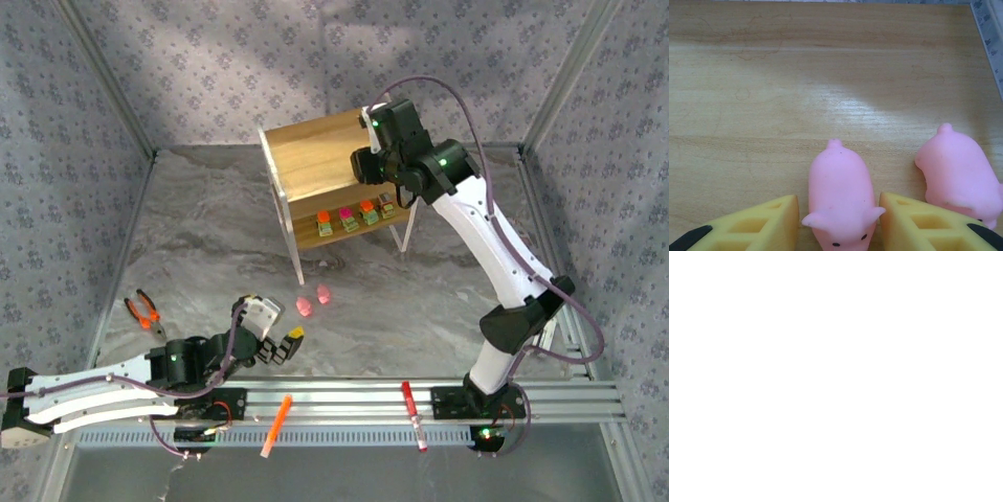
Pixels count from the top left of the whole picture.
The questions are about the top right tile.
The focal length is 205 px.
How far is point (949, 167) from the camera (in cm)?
8.8
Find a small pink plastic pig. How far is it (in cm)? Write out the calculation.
Pixel: (838, 178)
Opposite edges: (809, 191), (875, 201)
Span in the image = sqrt((875 - 809)**2 + (201 - 191)**2) = 67 px
Physical span ~ 2.6 cm
Depth = focal length * physical span / span in the image = 205 * 2.6 / 67 = 8.0 cm
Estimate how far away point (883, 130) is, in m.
0.121
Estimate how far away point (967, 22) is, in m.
0.158
